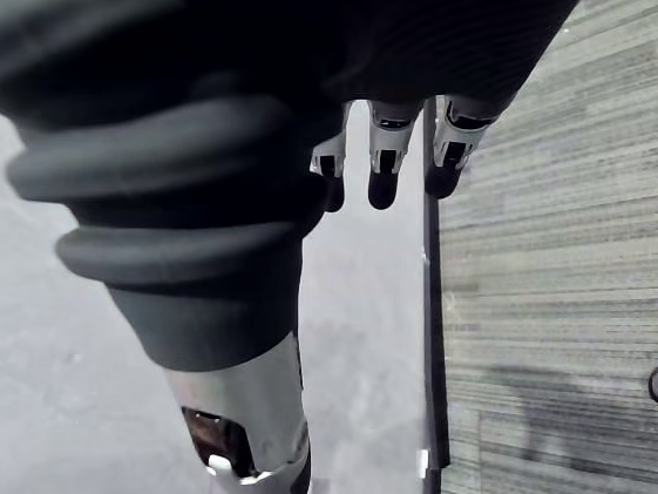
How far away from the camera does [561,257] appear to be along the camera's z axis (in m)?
0.557

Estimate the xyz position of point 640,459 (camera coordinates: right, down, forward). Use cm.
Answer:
(40.9, 27.8, 43.4)

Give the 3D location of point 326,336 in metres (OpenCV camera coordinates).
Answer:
(-0.003, 0.108, 0.421)

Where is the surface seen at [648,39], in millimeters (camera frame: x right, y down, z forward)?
(496, -322, 559)

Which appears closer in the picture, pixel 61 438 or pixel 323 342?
pixel 61 438

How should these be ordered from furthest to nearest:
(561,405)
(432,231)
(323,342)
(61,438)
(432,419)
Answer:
(432,231), (432,419), (561,405), (323,342), (61,438)

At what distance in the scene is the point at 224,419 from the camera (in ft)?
0.203

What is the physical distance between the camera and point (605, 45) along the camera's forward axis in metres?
0.598

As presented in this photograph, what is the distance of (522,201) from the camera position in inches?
24.26

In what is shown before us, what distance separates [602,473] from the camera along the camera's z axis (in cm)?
45.4

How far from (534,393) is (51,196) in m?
0.642

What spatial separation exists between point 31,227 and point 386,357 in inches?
17.28

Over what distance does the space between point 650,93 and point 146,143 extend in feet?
2.431

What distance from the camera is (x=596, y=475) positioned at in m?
0.458

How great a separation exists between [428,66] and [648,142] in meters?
0.654

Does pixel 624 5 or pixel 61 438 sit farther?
pixel 624 5

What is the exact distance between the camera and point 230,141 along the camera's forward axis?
4.6 centimetres

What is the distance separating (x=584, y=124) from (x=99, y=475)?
759 millimetres

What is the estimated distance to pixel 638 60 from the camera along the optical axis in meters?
0.561

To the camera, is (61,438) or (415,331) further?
(415,331)

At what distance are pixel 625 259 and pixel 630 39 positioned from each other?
14.20 inches

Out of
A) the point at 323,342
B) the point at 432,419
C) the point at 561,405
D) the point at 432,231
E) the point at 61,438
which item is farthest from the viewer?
the point at 432,231

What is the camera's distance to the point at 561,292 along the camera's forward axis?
54.4 cm
